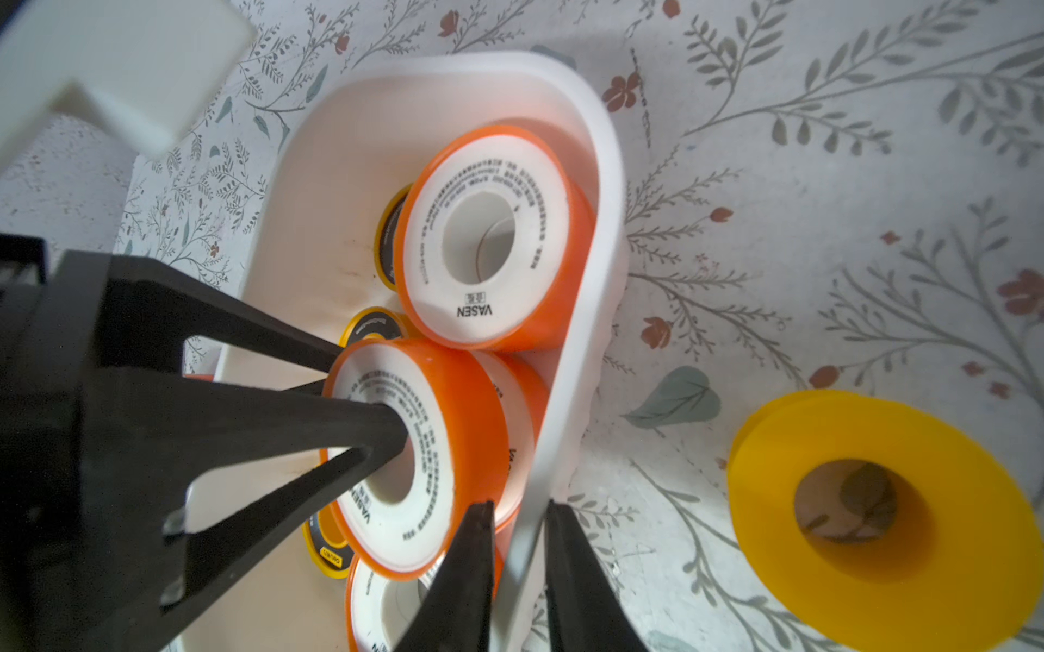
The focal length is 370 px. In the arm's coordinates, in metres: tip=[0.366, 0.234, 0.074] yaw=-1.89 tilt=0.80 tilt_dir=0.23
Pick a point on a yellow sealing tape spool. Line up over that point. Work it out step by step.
Yellow sealing tape spool: pixel (937, 587)
Where the gripper would land: (519, 527)
Gap right in the picture ≈ 0.089 m
Gap up in the picture ≈ -0.009 m
Picture right, in the arm's axes = (cos(yaw), sin(yaw)) = (cos(-1.89), sin(-1.89)) = (-0.314, -0.949)
Picture up, in the arm's axes = (-sin(yaw), cos(yaw)) = (0.949, -0.314)
Move = gap right × picture right + gap up × picture up = 0.089 × (-0.314, -0.949) + (-0.009) × (0.949, -0.314) = (-0.036, -0.082) m
Goal = tip + move = (0.366, 0.234) + (-0.036, -0.082) = (0.330, 0.152) m
Length of the move = √((-0.036)² + (-0.082)²) = 0.090 m
Lined up before the move (within 0.02 m)? 0.090 ≥ 0.02, so no
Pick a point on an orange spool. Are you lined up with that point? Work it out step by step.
Orange spool: pixel (498, 215)
Where the gripper would land: (519, 527)
Gap right in the picture ≈ -0.016 m
Gap up in the picture ≈ 0.090 m
Picture right, in the arm's axes = (cos(yaw), sin(yaw)) = (cos(-1.89), sin(-1.89)) = (-0.314, -0.949)
Picture up, in the arm's axes = (-sin(yaw), cos(yaw)) = (0.949, -0.314)
Move = gap right × picture right + gap up × picture up = -0.016 × (-0.314, -0.949) + 0.090 × (0.949, -0.314) = (0.090, -0.013) m
Goal = tip + move = (0.366, 0.234) + (0.090, -0.013) = (0.456, 0.221) m
Length of the move = √(0.090² + (-0.013)²) = 0.091 m
Lined up (within 0.02 m)? 0.091 ≥ 0.02, so no
